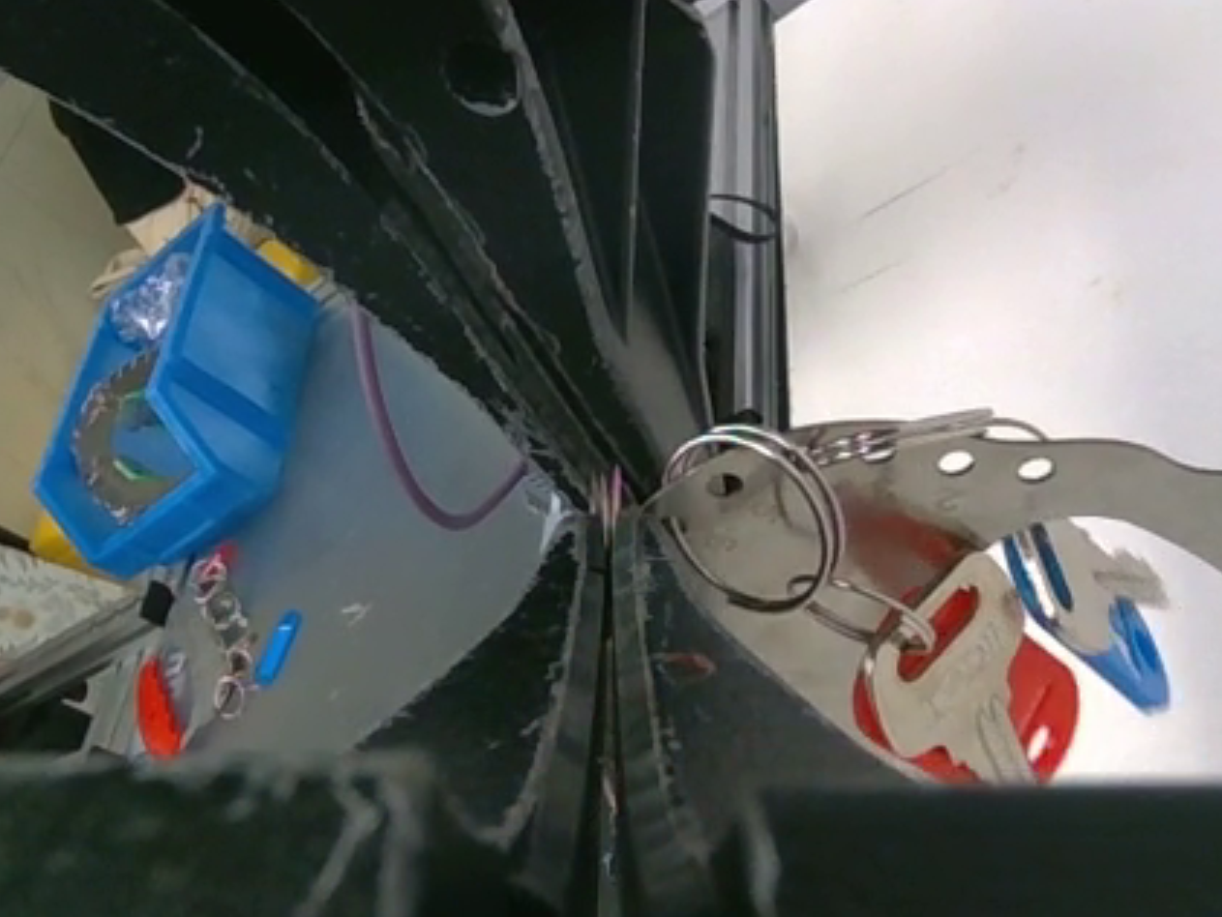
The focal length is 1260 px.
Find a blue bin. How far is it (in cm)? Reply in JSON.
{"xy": [224, 384], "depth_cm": 87.6}
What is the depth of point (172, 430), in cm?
83.3
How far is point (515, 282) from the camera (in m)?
0.149
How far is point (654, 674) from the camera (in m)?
0.094
